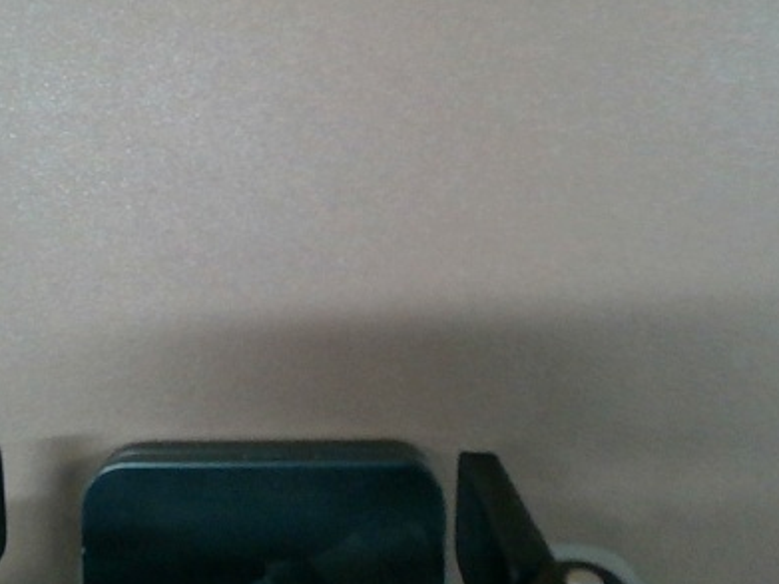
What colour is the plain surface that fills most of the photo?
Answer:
Greyish beige
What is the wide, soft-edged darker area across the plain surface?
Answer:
A shadow
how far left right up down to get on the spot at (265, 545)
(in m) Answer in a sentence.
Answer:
Shift 0.006 m to the right and 0.009 m down.
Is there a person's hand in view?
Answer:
No, there is no hand in view.
